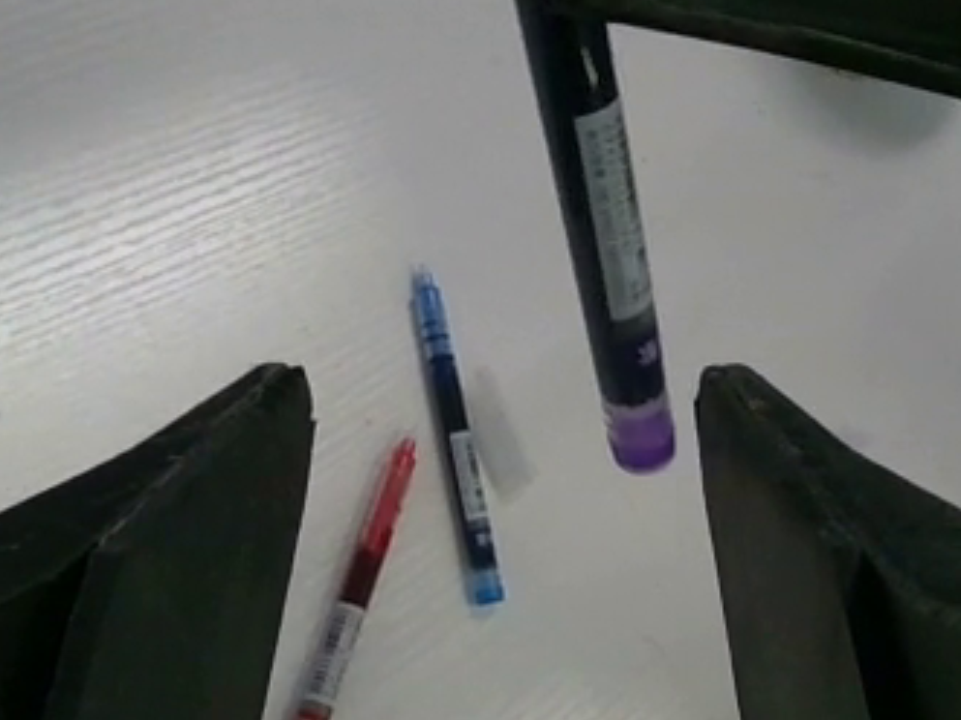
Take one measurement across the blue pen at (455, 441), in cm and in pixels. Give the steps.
Actual size ~ 11.7 cm
Opposite edges: (422, 267), (487, 604)
Size in pixels = sqrt((487 - 422)**2 + (604 - 267)**2) = 343 px
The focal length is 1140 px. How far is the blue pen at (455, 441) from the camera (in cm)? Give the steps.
Depth = focal length * actual size / size in pixels = 1140 * 11.7 / 343 = 38.9 cm
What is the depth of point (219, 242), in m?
0.373
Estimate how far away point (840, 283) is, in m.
0.522
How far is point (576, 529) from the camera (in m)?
0.405
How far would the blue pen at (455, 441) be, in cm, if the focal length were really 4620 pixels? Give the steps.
Depth = focal length * actual size / size in pixels = 4620 * 11.7 / 343 = 157.6 cm
